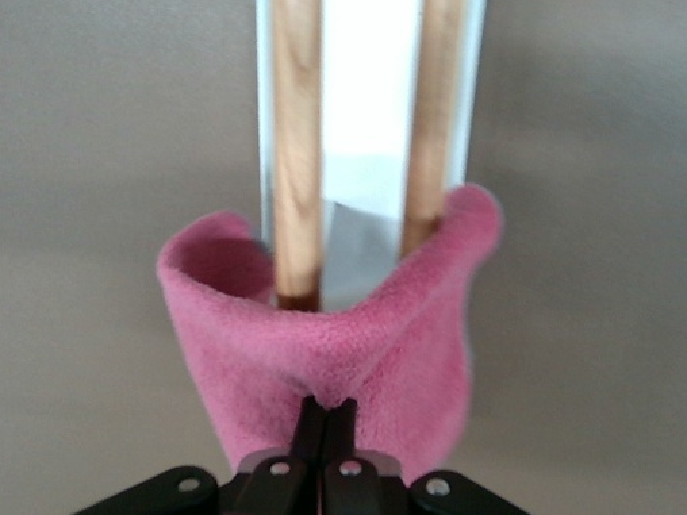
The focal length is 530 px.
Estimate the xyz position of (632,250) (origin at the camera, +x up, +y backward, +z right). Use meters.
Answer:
(0.004, -0.288, 0.163)

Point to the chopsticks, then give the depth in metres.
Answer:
(292, 97), 0.139 metres

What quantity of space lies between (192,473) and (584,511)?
1.135ft

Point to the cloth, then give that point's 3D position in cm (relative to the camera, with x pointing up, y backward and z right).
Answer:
(391, 333), at (-2.2, -15.3, 1.4)

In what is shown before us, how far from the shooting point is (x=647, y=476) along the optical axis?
0.35 m

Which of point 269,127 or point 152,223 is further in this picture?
point 152,223

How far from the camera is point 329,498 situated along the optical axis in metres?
0.11

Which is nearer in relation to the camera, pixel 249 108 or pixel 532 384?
pixel 249 108

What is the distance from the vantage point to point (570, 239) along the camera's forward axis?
11.34 inches

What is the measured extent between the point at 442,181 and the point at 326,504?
11.1cm

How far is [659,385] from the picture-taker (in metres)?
0.32

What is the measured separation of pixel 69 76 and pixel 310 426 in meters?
0.23

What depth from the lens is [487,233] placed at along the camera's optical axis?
0.18 m

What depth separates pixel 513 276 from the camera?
29.9 centimetres

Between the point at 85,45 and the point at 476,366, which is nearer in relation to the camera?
the point at 85,45

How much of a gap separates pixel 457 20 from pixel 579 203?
0.524ft

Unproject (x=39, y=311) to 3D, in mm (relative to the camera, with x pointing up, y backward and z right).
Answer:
(-33, -328, -187)

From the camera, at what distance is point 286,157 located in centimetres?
14.6

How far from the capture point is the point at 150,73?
268 millimetres
